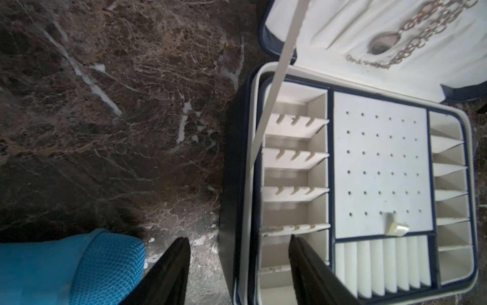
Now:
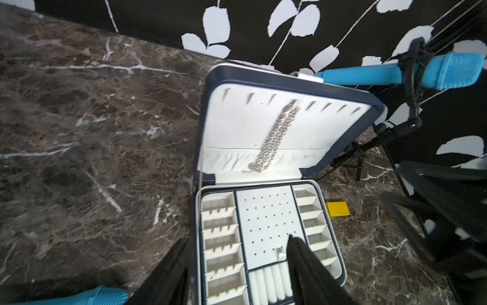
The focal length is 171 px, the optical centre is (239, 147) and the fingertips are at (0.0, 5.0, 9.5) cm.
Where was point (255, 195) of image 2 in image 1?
[366, 109]
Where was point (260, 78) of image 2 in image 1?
out of view
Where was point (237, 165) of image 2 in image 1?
[345, 37]
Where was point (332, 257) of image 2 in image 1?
[459, 244]
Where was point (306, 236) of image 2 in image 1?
[435, 202]
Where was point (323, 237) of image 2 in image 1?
[455, 213]
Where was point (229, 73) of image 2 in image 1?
out of view
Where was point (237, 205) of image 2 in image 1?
[332, 118]
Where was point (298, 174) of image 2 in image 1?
[440, 95]
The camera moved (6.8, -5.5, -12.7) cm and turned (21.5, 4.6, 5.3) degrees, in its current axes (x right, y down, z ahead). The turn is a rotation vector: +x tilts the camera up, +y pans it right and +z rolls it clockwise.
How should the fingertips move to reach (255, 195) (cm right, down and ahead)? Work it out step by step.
Match in image 1: (366, 109)
Lens distortion: small
With the camera's turn undone = (366, 109) rotated by (-21.5, -4.6, -5.3) degrees = (342, 164)
Parallax in x = 342 - 255 = 87 px
Pixels from centre = 342 - 239 = 103 px
Depth = (focal length × move right - pixels from centre × move ahead) / parallax = (171 × 6.8 - 103 × (-12.7)) / 87 = (1162.8 - (-1308.1)) / 87 = 2470.9 / 87 = 28.4 cm
Right of the camera ≈ 2.7 cm
Down from the camera ≈ 7.4 cm
From the fingertips = (right, down, depth) - fingertips = (2.7, 7.4, 28.4) - (0.0, 5.0, 9.5) = (2.7, 2.4, 18.9) cm
Would the fingertips close on that exact spot? no
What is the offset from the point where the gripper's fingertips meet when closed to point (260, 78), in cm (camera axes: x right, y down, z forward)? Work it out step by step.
Match in image 1: out of view, so can't triangulate
Depth by eye ≈ 16.8 cm
Right of the camera ≈ 2.1 cm
Down from the camera ≈ -6.4 cm
From the fingertips = (right, down, depth) - fingertips = (2.1, -6.4, 16.8) - (0.0, 5.0, 9.5) = (2.1, -11.4, 7.3) cm
Would the fingertips close on that exact spot? no
